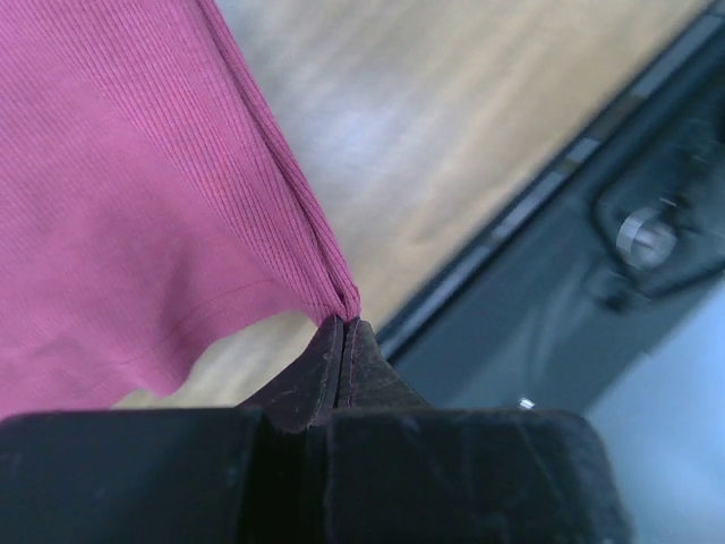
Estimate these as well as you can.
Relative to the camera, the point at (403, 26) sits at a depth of 14.9 centimeters.
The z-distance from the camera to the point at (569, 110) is 18.4 centimeters.
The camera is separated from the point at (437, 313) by 19.8 centimeters.
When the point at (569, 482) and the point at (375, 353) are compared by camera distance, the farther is the point at (375, 353).
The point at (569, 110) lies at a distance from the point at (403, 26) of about 8.1 centimeters.
